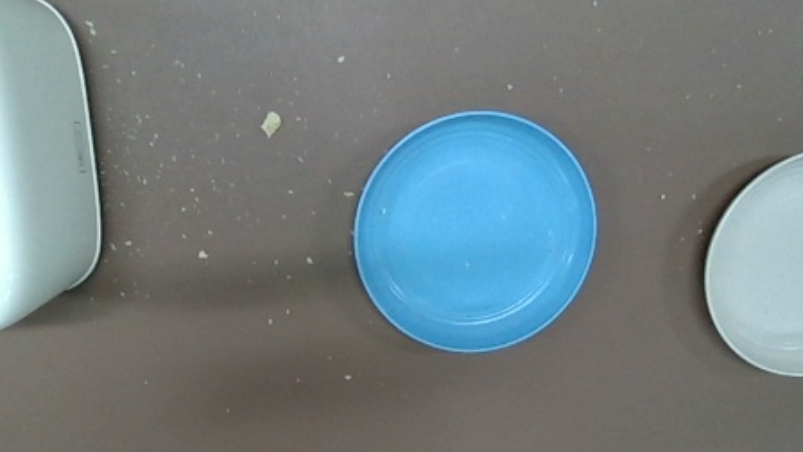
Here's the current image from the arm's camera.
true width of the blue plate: 19.9 cm
